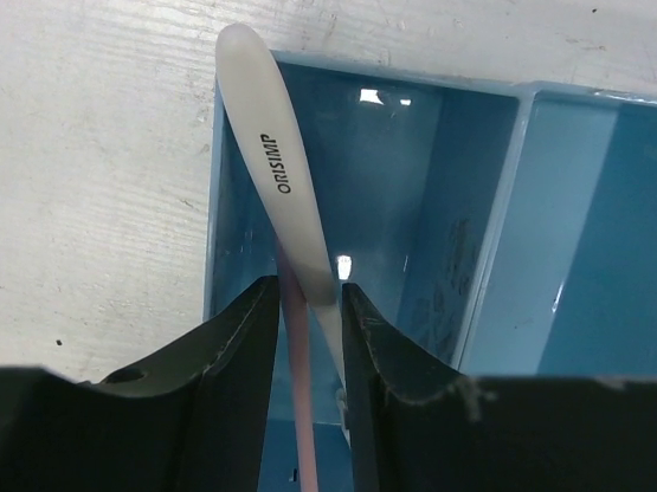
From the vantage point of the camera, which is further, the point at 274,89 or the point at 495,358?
the point at 495,358

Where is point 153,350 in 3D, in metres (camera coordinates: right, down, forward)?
(-0.080, 0.048, 0.212)

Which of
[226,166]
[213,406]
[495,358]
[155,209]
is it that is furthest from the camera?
[495,358]

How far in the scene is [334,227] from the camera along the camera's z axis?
191 millimetres

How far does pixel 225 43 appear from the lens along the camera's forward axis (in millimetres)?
98

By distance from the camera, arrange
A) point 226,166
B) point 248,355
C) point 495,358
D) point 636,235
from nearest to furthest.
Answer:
1. point 248,355
2. point 226,166
3. point 636,235
4. point 495,358

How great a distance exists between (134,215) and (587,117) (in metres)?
0.186

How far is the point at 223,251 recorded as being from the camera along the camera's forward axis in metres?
0.136

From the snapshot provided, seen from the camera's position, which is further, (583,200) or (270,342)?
(583,200)

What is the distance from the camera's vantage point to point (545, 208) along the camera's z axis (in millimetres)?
194

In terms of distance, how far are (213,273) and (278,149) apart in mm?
38

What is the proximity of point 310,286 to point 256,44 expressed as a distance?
0.073 meters

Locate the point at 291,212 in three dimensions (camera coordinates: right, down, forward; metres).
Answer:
(-0.010, -0.009, 0.125)

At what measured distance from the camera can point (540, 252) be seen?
0.201m

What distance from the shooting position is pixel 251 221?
0.606 ft

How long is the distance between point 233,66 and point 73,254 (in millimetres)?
135

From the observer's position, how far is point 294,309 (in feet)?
0.492

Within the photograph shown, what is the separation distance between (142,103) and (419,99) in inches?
4.13

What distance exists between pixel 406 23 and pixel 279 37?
47 millimetres

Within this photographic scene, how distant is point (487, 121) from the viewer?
0.421ft

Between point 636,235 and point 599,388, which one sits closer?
point 599,388

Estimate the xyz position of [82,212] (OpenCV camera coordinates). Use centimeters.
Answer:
(-10.0, -1.4, 18.7)

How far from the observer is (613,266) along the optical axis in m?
0.177
